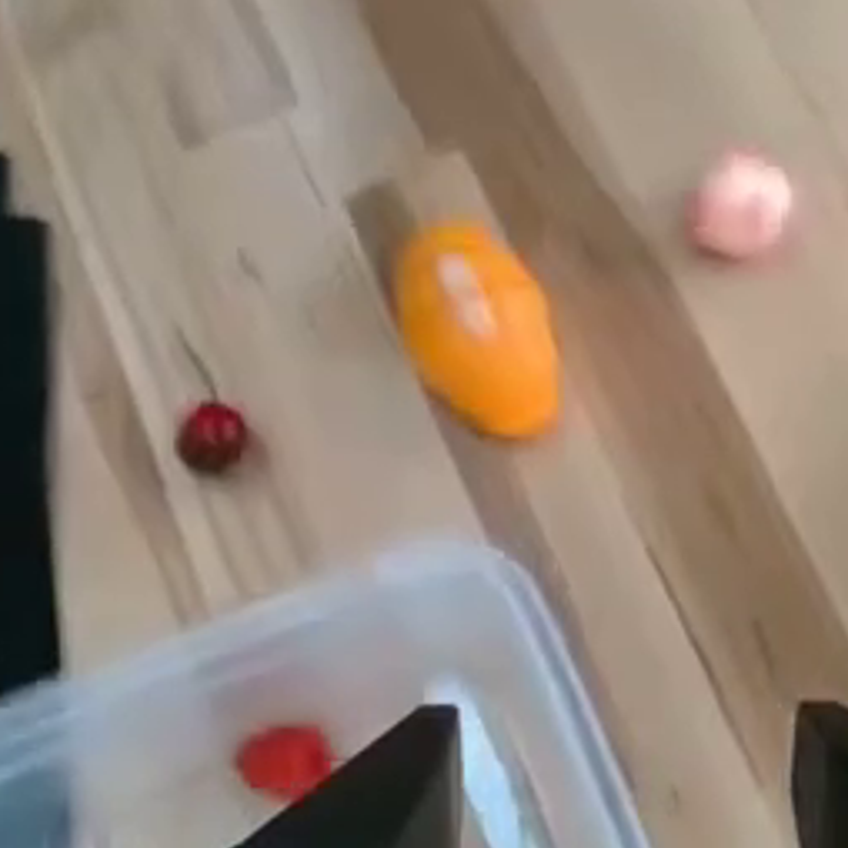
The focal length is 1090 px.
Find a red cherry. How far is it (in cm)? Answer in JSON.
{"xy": [285, 759], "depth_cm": 30.7}
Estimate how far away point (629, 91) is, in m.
0.369
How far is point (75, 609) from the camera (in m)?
0.343
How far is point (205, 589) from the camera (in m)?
0.342
